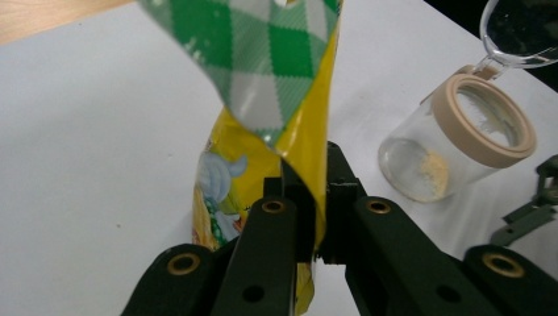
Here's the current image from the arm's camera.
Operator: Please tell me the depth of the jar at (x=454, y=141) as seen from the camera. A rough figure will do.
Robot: 21 centimeters
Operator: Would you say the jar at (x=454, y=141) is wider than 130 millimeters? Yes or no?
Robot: no
